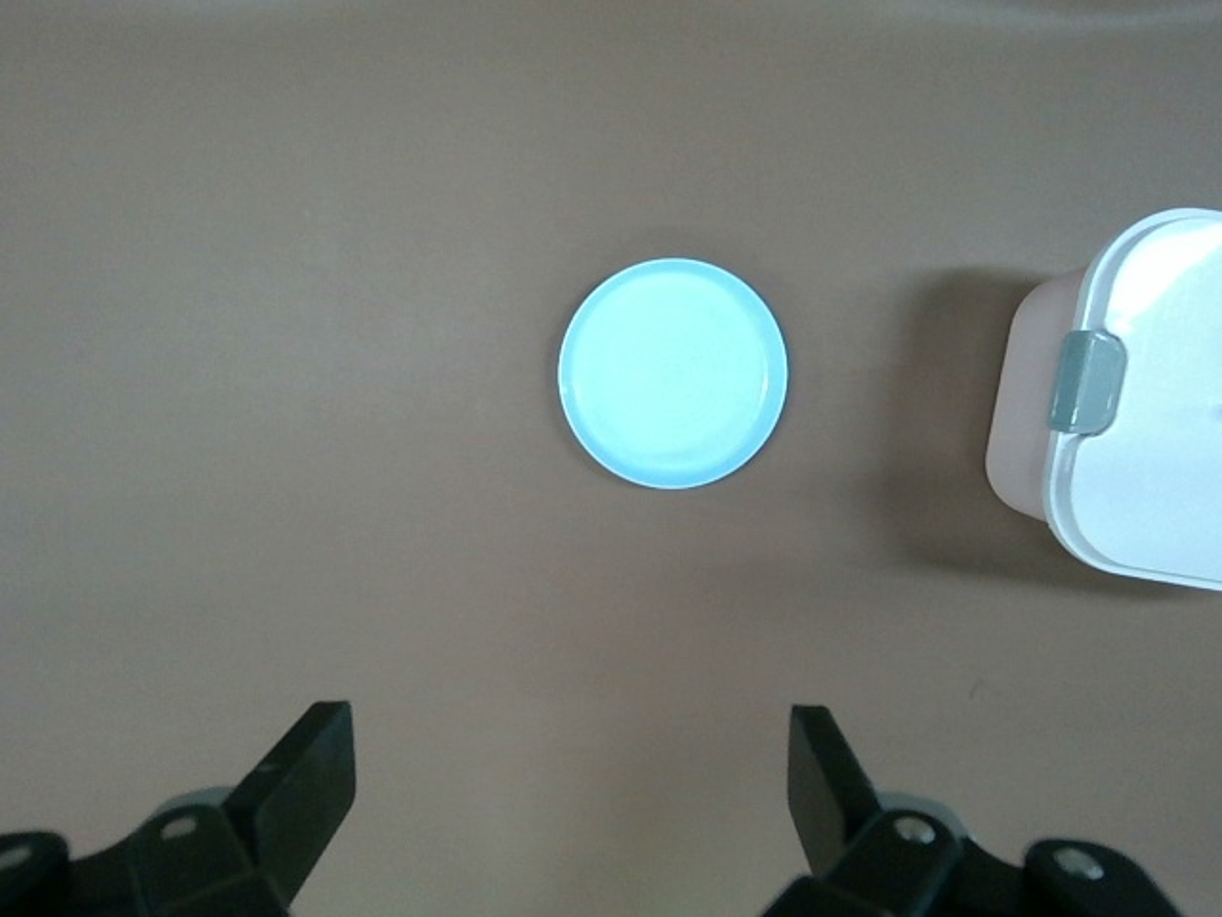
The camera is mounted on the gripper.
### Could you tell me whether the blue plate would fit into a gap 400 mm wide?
yes

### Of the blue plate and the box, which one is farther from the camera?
blue plate

